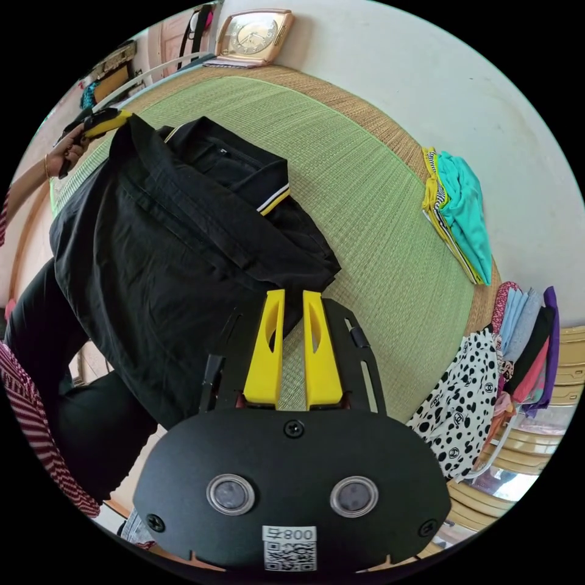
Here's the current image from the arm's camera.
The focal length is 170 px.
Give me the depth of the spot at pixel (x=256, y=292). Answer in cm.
About 19.2 cm.
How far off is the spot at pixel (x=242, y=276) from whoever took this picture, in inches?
I'd say 7.5 in.
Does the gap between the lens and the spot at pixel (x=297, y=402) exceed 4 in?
Yep
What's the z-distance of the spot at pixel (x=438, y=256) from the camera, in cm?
Its depth is about 28.8 cm.
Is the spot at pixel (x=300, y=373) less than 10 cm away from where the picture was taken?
Nope
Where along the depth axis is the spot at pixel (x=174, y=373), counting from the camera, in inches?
Looks like 6.4 in.
